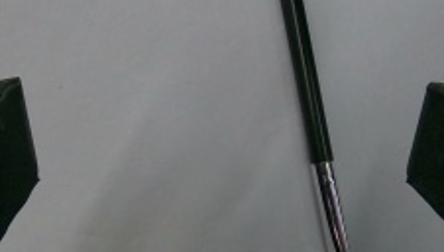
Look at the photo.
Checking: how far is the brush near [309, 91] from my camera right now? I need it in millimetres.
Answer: It's 149mm away.
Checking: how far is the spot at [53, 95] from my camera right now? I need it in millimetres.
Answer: It's 150mm away.
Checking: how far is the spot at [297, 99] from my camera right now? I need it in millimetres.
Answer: It's 151mm away.
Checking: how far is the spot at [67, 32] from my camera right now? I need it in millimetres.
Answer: It's 151mm away.
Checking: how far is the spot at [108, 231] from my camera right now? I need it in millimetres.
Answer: It's 149mm away.
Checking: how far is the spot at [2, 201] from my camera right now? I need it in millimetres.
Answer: It's 79mm away.
